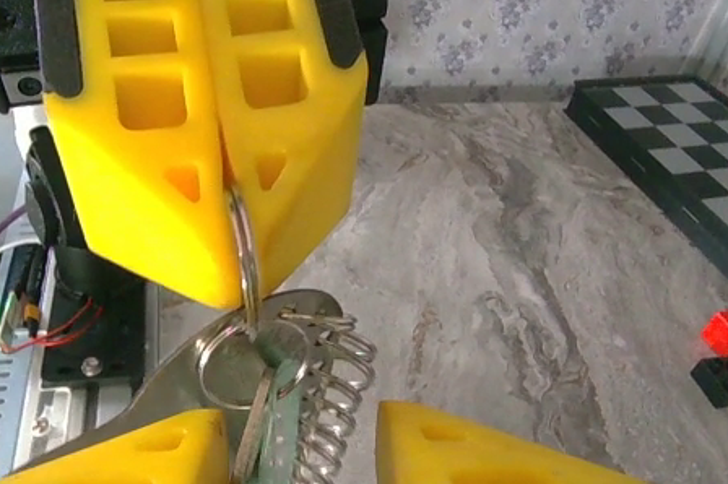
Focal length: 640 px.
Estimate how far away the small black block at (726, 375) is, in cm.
48.0
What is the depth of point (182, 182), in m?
0.093
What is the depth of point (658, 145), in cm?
66.3
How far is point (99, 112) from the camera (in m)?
0.093
